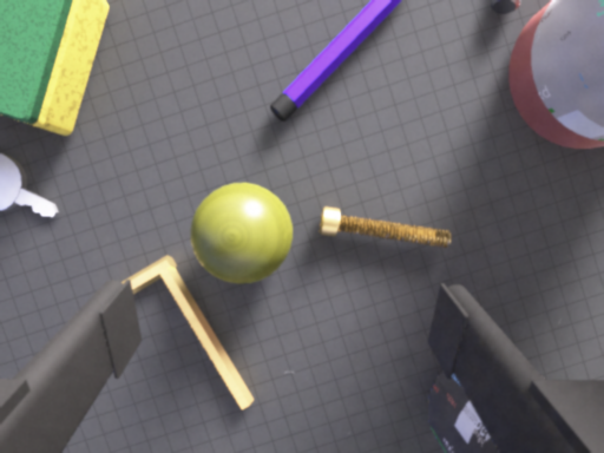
Question: From this vantage point, how far off is the hex key at column 196, row 322?
Answer: 14.8 centimeters

Question: How much extra depth does the spot at pixel column 177, row 195 have over the ball at column 241, row 232?
Answer: 3.9 centimeters

Question: From where this photo was taken, how far away is the spot at pixel column 398, row 395?
Answer: 15.5 centimeters

Question: Let me know the depth of the pencil at column 332, row 57.
Answer: 14.1 centimeters

